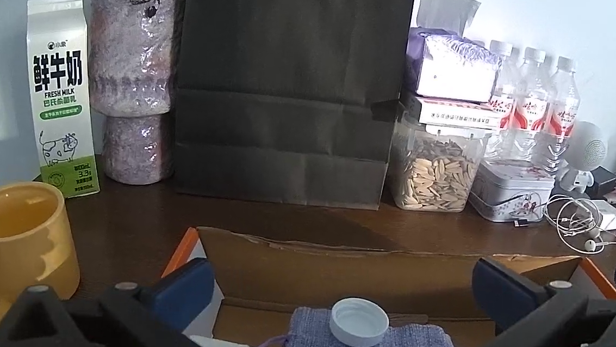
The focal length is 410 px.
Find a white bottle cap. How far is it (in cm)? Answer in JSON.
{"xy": [360, 322], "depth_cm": 19.6}
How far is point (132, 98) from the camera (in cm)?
41.3
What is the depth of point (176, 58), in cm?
43.8
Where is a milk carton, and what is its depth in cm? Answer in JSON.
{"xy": [61, 97], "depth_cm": 36.3}
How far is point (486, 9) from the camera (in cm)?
53.8
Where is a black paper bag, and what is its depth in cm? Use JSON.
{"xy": [298, 65], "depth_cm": 44.1}
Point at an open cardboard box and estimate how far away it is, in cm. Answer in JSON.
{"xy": [347, 261], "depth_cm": 29.3}
